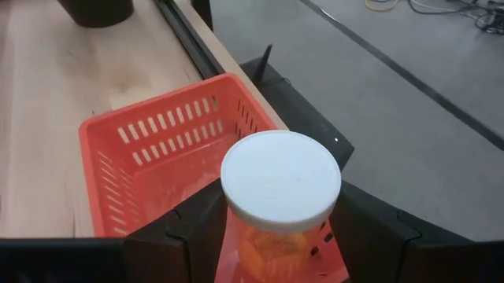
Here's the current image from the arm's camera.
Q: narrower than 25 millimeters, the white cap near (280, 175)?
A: no
